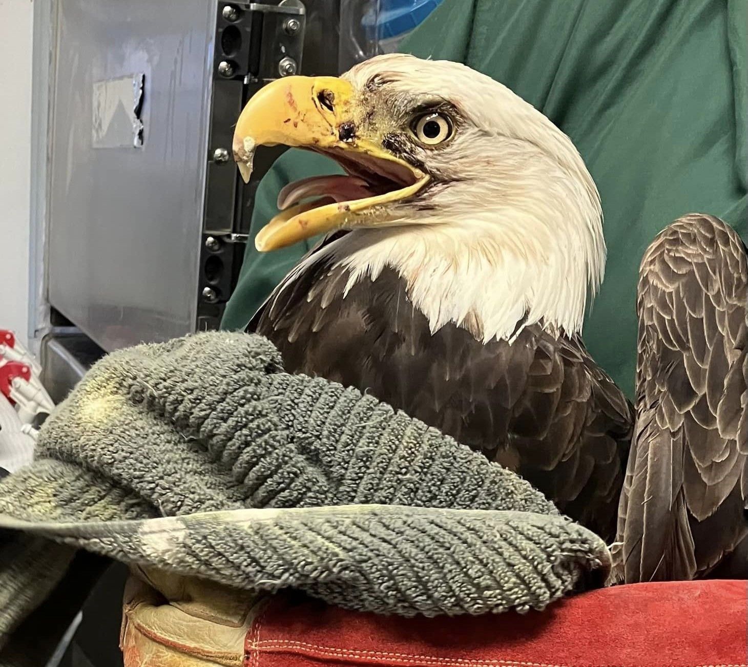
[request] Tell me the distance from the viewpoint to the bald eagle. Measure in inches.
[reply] 16.9
